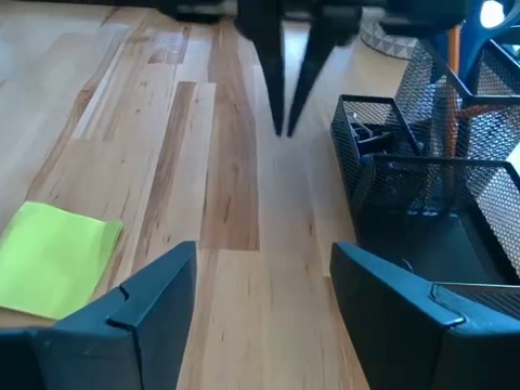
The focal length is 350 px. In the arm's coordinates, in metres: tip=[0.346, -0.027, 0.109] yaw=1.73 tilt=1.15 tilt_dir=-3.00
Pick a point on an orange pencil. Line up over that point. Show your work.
Orange pencil: at (452, 65)
Going straight down, the gripper lands at: (243, 381)
Offset right in the image ≈ 0.147 m
Offset up in the image ≈ 0.182 m
Image right, in the arm's axes = (cos(yaw), sin(yaw)) = (cos(1.73), sin(1.73)) = (-0.159, 0.987)
Image up, in the arm's axes = (-sin(yaw), cos(yaw)) = (-0.987, -0.159)
Move = offset right * image right + offset up * image up = 0.147 * (-0.159, 0.987) + 0.182 * (-0.987, -0.159) = (-0.203, 0.116) m
New position = tip + move = (0.346, -0.027) + (-0.203, 0.116) = (0.143, 0.089) m
Length of the move = sqrt((-0.203)^2 + 0.116^2) = 0.234 m
Lined up before moving (within 0.02 m)? 0.234 >= 0.02, so no
